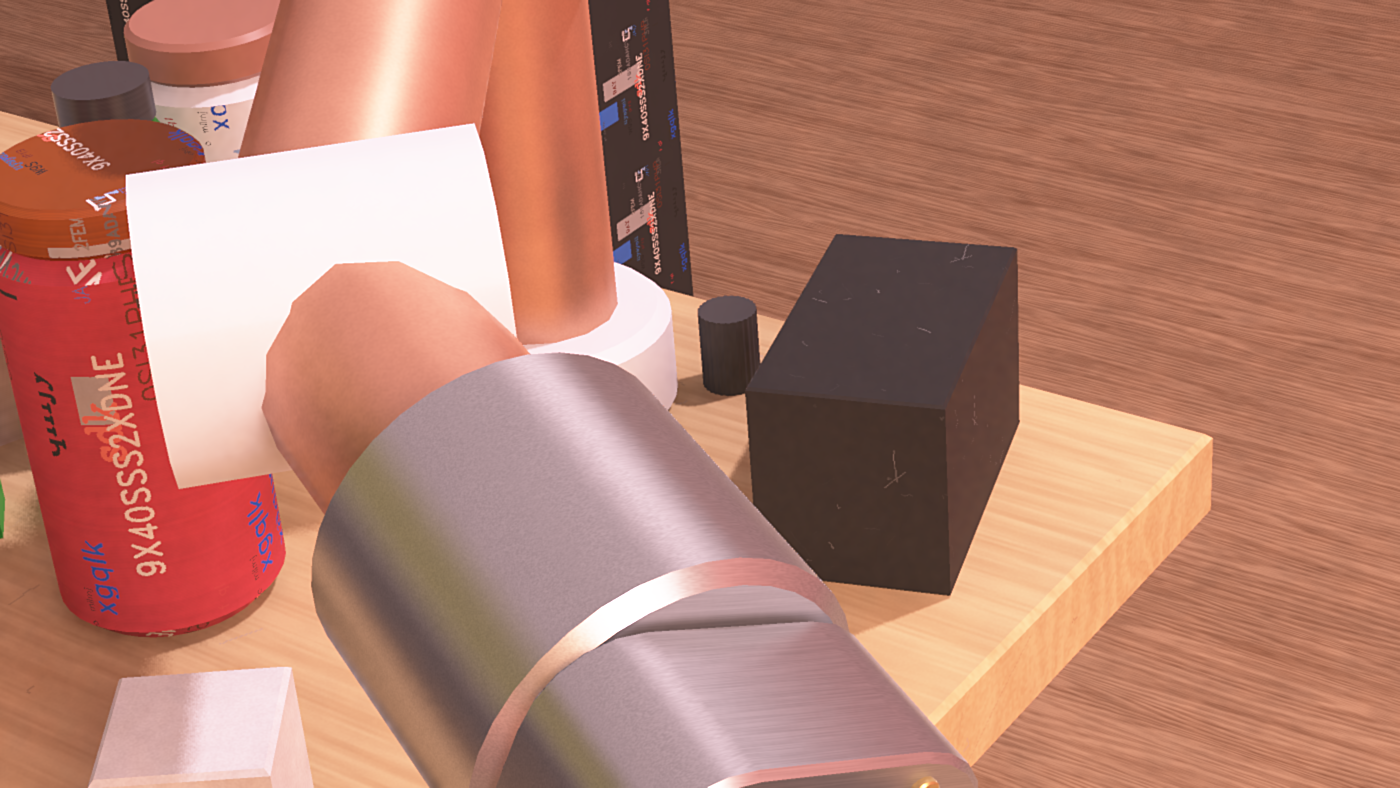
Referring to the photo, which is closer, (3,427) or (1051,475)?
(1051,475)

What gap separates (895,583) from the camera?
73.9 centimetres

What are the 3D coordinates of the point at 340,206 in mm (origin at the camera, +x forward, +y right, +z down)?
(483, -66, -34)

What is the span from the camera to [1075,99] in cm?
303.4

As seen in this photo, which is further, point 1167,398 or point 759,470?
point 1167,398

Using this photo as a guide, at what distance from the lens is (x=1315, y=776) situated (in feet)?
6.393

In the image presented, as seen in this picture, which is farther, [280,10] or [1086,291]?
[1086,291]

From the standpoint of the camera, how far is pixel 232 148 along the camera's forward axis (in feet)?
2.781

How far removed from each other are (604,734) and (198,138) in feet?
1.658

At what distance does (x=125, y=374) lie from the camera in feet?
2.291

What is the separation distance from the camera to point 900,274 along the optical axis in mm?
773

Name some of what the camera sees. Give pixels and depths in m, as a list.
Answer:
- jar (105,396): 0.701 m

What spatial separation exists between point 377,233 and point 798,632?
122 mm

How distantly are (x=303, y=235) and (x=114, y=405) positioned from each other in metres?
0.241

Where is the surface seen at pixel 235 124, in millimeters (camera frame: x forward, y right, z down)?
(844, -149, -87)

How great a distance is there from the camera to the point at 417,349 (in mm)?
459

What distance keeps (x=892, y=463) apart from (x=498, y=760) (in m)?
0.335

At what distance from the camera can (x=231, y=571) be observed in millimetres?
740
